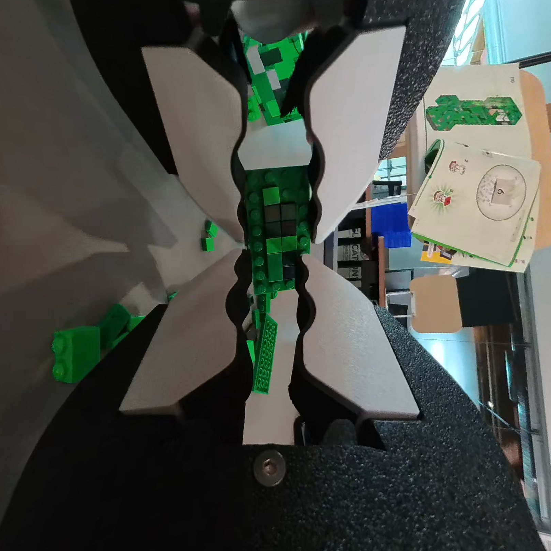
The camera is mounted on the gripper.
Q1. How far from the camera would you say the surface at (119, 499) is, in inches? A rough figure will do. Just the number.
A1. 2

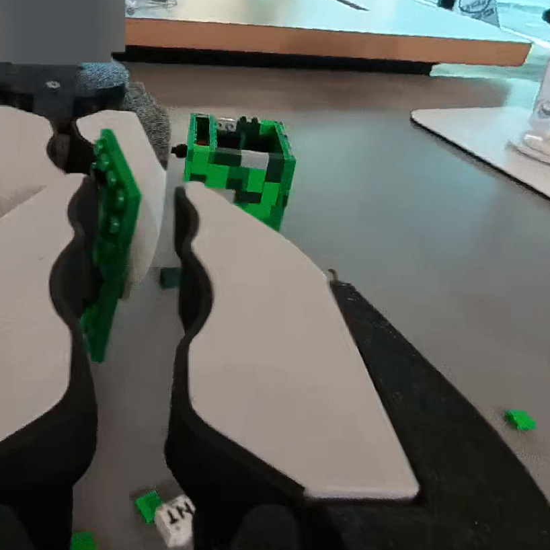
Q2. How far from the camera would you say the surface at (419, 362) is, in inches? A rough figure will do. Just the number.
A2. 3

